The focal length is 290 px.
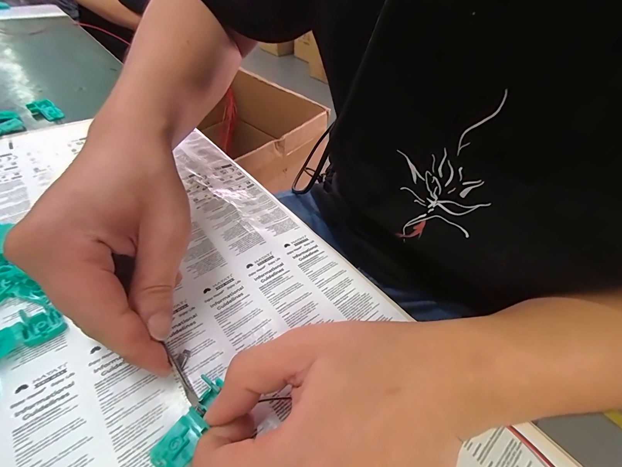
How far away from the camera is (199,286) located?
0.691ft

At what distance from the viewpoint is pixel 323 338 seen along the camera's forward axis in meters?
0.138

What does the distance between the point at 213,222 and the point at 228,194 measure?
3.8 centimetres

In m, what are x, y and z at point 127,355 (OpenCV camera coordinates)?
(-0.090, 0.059, 0.143)

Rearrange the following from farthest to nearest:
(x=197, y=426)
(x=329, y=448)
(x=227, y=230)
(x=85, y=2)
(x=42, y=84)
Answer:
1. (x=85, y=2)
2. (x=42, y=84)
3. (x=227, y=230)
4. (x=197, y=426)
5. (x=329, y=448)

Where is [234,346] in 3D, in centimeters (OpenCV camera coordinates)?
(-4.8, 7.1, 18.3)

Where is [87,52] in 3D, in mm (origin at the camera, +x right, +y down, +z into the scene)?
(-407, -329, 533)

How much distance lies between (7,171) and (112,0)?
89.1 cm

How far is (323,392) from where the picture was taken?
11.4cm

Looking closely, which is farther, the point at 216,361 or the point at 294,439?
the point at 216,361

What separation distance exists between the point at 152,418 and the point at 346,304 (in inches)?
5.08

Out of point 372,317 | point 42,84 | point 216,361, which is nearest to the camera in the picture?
point 216,361

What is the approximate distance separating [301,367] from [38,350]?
0.527 ft

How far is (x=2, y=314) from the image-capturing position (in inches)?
7.27

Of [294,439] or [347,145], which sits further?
[347,145]

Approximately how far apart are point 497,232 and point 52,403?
0.311 m

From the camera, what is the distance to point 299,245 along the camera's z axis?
0.242m

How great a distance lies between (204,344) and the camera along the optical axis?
0.597 feet

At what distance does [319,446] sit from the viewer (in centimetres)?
10.2

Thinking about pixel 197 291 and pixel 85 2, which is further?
pixel 85 2

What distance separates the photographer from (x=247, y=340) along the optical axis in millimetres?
186

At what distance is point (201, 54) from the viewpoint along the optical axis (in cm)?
25.1

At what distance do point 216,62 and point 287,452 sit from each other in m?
0.299
